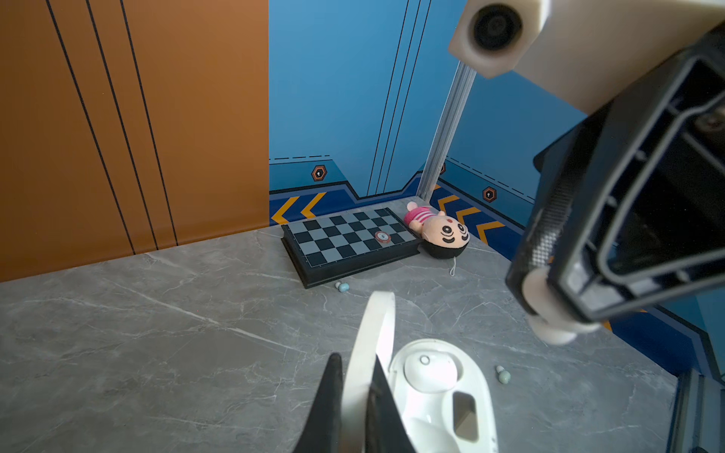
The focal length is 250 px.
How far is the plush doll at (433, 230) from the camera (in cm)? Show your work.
Real size ≈ 16.8 cm
Opposite edges: (406, 214), (463, 249)
Size in the image = √((463 - 406)² + (249 - 214)²) = 67 px
Distance from the camera = focal length × real size / size in the image = 250 × 16.8 / 67 = 62.7 cm
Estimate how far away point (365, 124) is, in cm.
68.5
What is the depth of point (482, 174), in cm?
80.1
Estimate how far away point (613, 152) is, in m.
0.080
